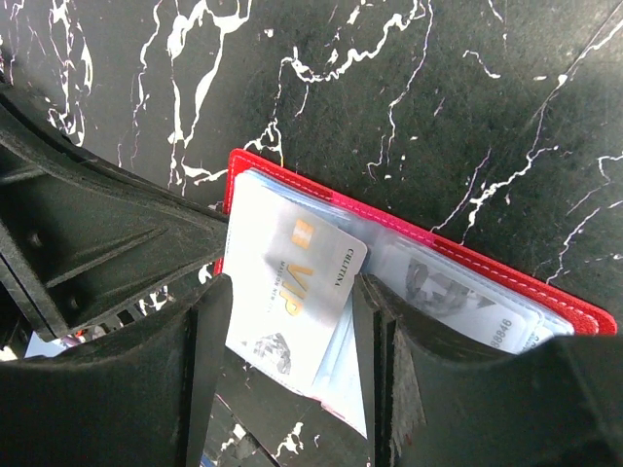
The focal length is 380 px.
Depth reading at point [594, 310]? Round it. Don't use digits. Eleven centimetres.
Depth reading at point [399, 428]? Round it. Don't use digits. Eight centimetres.
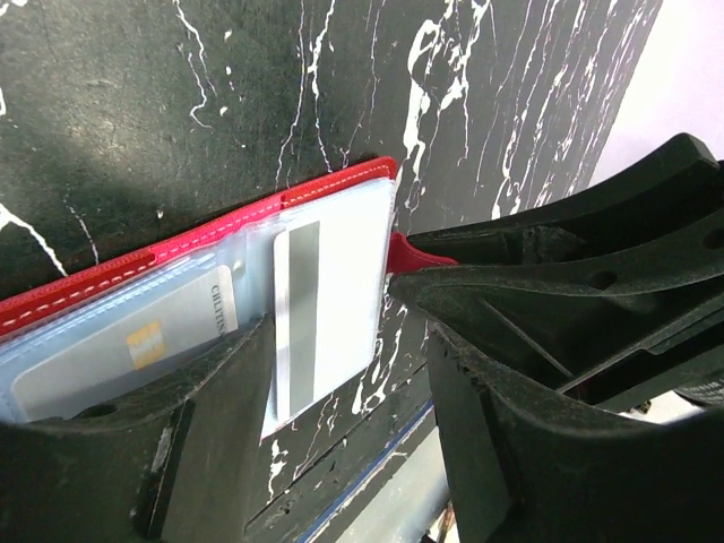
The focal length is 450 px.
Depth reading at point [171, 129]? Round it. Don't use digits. Ten centimetres.
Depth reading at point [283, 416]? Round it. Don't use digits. Seventeen centimetres.
